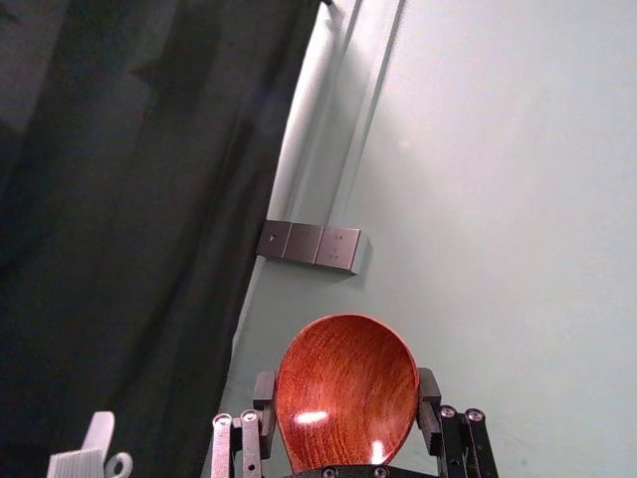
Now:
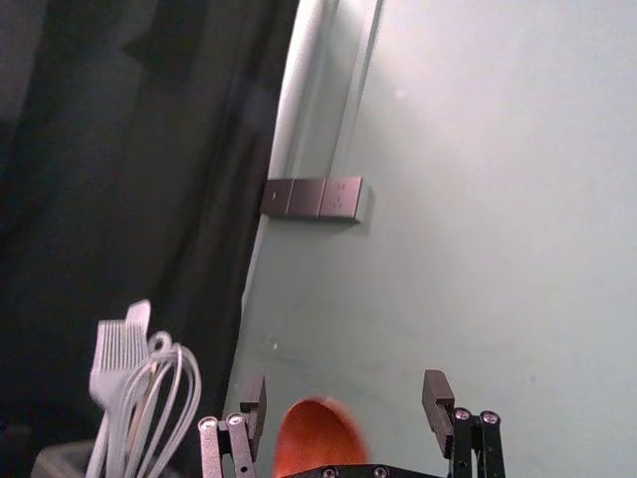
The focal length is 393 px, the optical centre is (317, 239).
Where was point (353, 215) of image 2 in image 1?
[349, 267]
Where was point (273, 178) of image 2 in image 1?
[271, 219]
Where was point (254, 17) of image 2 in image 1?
[262, 56]
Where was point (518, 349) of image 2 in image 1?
[509, 427]
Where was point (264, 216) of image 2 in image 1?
[260, 258]
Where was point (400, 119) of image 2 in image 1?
[402, 172]
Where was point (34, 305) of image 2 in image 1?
[18, 345]
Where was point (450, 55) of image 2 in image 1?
[456, 110]
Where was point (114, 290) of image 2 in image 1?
[103, 330]
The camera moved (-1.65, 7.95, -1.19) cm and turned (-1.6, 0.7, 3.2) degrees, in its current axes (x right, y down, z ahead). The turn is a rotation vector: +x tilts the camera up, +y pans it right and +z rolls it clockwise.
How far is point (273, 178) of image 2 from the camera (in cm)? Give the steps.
Same point in image 1: (271, 219)
Lens distortion: small
Without the rotation = (271, 219) rotated by (1.6, -0.7, -3.2) degrees = (265, 211)
Disparity in y = 211 - 178 = 33 px
Pixels from centre = 211 - 239 = -28 px
Depth = (focal length * move down - pixels from centre * move ahead) / disparity = (393 * 7.95 - (-28) * (-1.19)) / 33 = (3124.35 - 33.32) / 33 = 3091.03 / 33 = 93.7 cm
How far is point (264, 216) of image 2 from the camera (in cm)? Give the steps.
Same point in image 1: (260, 258)
Lens distortion: small
Without the rotation = (260, 258) rotated by (1.6, -0.7, -3.2) degrees = (256, 250)
Disparity in y = 250 - 216 = 34 px
Pixels from centre = 250 - 239 = 11 px
Depth = (focal length * move down - pixels from centre * move ahead) / disparity = (393 * 7.95 - 11 * (-1.19)) / 34 = (3124.35 - (-13.09)) / 34 = 3137.44 / 34 = 92.3 cm
